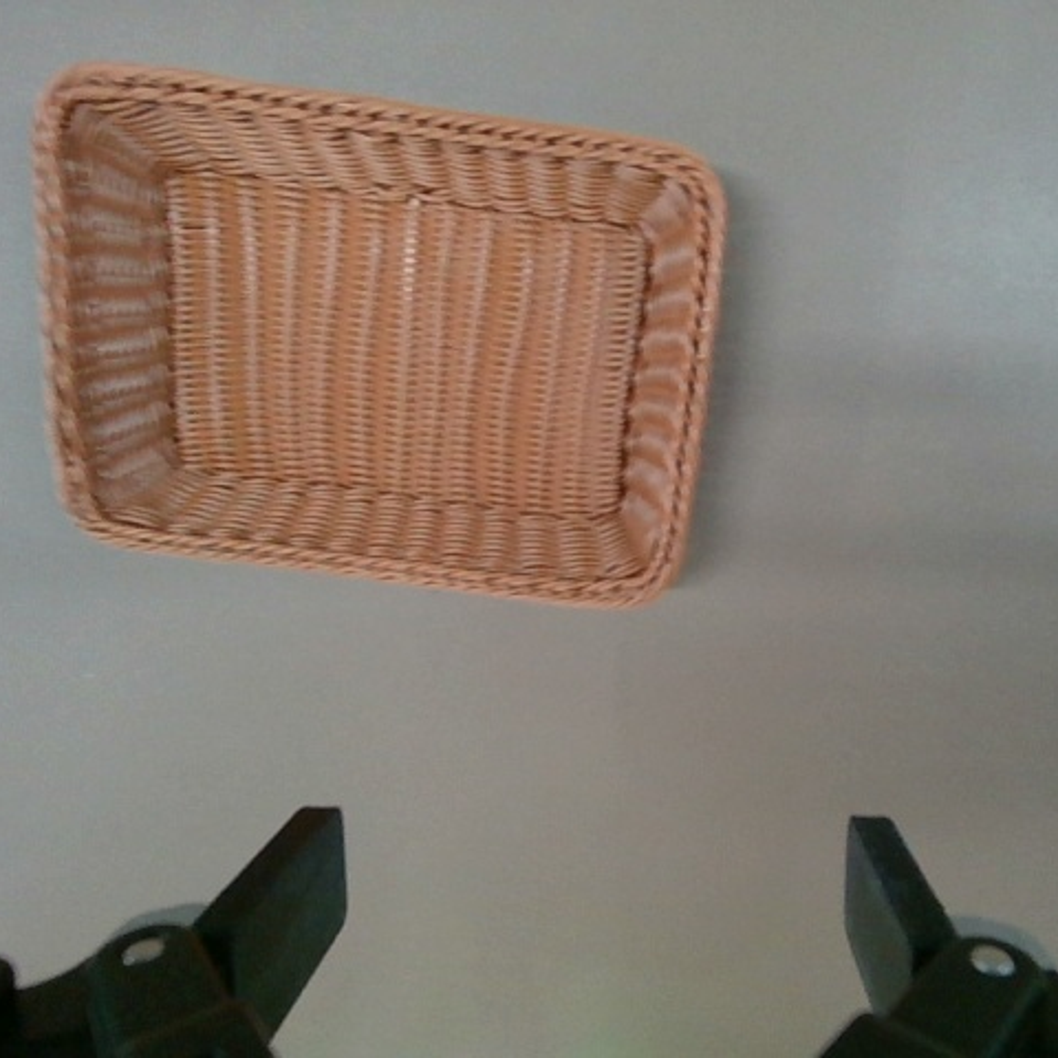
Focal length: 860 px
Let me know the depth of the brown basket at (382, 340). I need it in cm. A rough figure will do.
Roughly 50 cm.
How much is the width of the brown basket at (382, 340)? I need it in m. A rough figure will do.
My estimate is 0.25 m.
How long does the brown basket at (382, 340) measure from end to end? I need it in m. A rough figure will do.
Around 0.34 m long.
